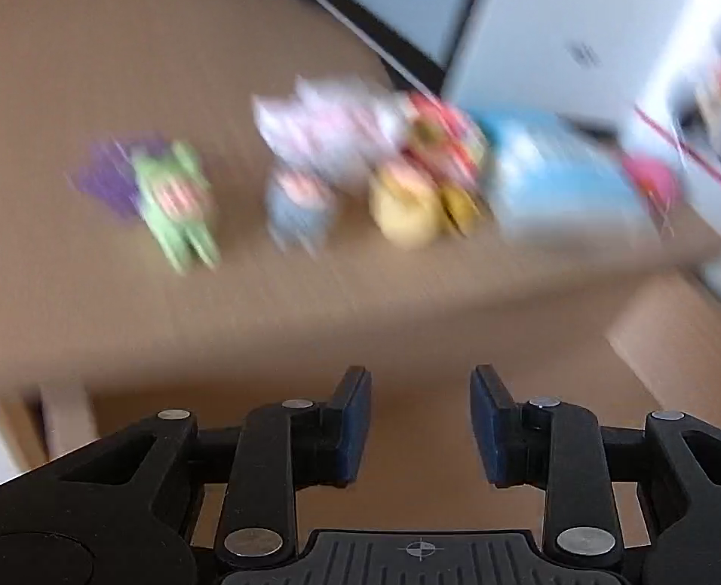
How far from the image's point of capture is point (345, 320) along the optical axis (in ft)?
0.70

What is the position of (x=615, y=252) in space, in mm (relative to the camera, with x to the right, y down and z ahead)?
(144, -21, 297)

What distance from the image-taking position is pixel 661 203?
34.0 cm

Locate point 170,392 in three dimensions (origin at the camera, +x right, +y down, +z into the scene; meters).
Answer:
(-0.070, 0.037, 0.197)

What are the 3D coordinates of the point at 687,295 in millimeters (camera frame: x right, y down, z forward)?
(227, 5, 349)

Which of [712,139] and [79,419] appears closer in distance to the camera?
[79,419]

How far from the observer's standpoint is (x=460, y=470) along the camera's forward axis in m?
0.31

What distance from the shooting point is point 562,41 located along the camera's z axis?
13.23 inches

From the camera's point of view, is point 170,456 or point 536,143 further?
point 536,143

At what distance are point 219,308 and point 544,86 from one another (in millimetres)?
279

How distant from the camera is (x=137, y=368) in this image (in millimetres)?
181

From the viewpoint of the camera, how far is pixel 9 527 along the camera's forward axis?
0.199 ft

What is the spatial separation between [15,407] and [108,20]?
338mm

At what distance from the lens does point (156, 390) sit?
193 mm

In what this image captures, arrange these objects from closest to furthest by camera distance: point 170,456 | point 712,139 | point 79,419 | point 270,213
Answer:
point 170,456 → point 79,419 → point 270,213 → point 712,139

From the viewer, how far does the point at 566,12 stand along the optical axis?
0.32 meters

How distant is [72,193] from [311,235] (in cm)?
10.8

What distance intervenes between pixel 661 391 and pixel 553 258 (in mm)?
191

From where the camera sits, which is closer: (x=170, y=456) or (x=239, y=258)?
(x=170, y=456)

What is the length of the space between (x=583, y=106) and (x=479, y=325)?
8.86 inches

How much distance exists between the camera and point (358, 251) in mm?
240

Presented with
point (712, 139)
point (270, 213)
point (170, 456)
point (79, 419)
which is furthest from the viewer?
point (712, 139)

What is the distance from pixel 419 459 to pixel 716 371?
0.22 metres
